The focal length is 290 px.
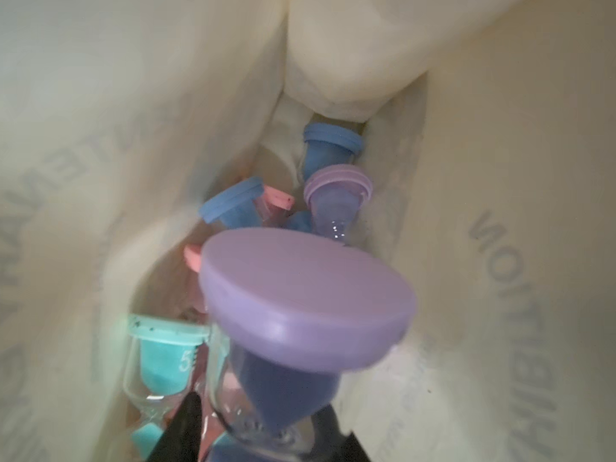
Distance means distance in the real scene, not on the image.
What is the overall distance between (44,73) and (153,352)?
0.129m

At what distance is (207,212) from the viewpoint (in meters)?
0.149

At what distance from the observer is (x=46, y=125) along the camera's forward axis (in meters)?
0.054

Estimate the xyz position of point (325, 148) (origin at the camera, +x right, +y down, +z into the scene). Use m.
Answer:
(0.009, -0.051, 0.195)

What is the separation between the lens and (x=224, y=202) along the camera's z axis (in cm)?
15.1

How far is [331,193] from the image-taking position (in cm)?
18.2

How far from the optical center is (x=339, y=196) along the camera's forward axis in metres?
0.182

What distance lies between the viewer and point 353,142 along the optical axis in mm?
192

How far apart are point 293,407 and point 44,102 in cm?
7.9

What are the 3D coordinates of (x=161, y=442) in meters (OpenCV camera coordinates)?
(-0.032, 0.044, 0.058)

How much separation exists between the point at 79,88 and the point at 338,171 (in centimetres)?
13.8

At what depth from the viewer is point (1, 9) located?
43 millimetres

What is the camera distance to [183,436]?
60 mm

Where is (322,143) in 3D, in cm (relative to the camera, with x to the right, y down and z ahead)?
(0.8, -5.3, 19.5)

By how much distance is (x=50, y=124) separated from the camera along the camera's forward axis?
54 millimetres
